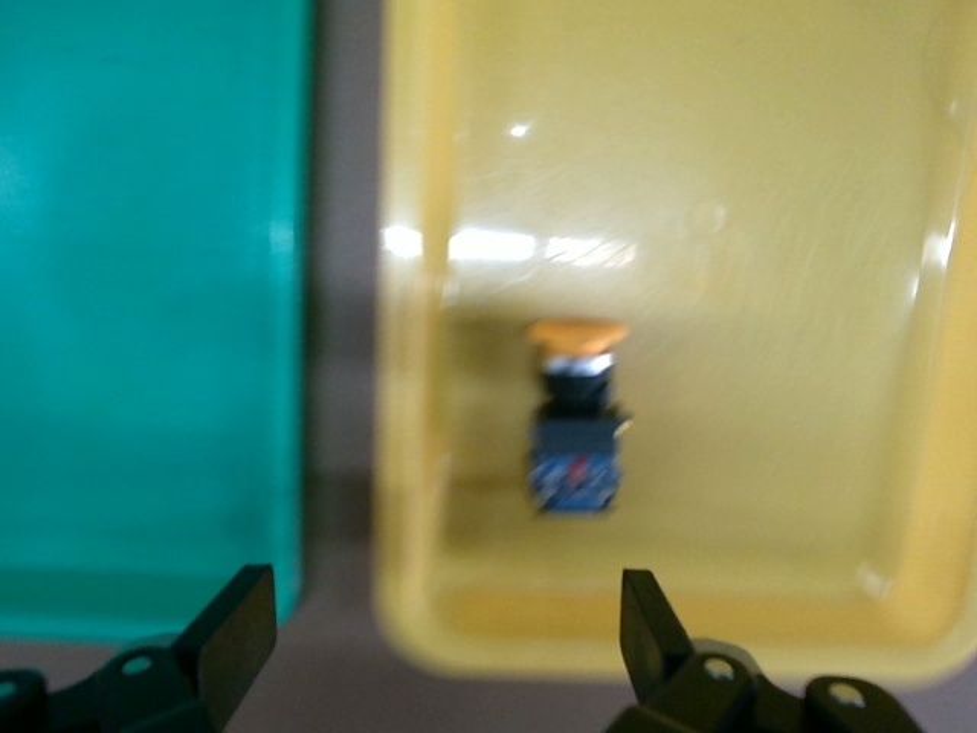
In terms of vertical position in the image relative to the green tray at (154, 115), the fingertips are further down.
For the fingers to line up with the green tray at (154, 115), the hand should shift 12.8 centimetres left.
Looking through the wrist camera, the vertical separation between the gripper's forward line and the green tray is 15.5 centimetres up.
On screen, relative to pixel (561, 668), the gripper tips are higher.
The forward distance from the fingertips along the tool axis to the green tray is 9.8 centimetres.
